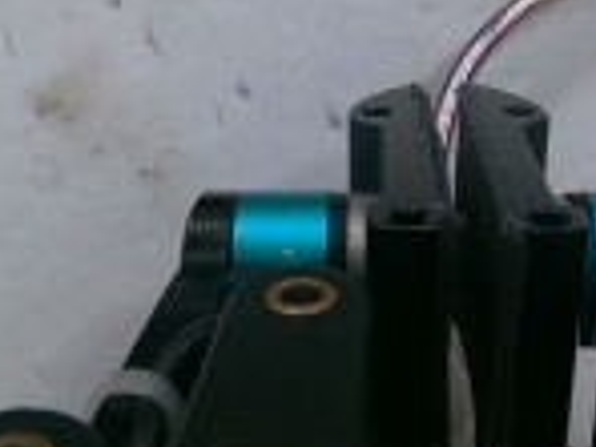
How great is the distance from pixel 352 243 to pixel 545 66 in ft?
0.207

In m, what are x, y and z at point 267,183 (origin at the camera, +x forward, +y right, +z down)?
(0.124, -0.004, -0.006)

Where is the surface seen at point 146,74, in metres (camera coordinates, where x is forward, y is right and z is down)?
(0.130, -0.022, -0.022)

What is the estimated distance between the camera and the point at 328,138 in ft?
0.416

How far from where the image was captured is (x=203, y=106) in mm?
129

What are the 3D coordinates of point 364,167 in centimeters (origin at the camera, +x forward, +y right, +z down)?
(10.0, 0.8, -0.7)

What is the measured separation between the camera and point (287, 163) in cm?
12.5

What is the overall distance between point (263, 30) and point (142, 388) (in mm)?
75

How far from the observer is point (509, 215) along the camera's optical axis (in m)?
0.082

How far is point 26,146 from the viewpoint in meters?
0.125

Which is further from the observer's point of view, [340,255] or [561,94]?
[561,94]

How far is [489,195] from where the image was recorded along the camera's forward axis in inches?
3.40

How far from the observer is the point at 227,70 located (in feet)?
0.429

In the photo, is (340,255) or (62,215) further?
(62,215)

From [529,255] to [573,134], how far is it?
2.18 inches

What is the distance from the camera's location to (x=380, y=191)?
9.2cm

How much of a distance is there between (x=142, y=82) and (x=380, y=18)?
38mm

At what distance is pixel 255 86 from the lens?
130 mm

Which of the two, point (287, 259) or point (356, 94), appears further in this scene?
point (356, 94)

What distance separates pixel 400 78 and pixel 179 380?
0.070 m
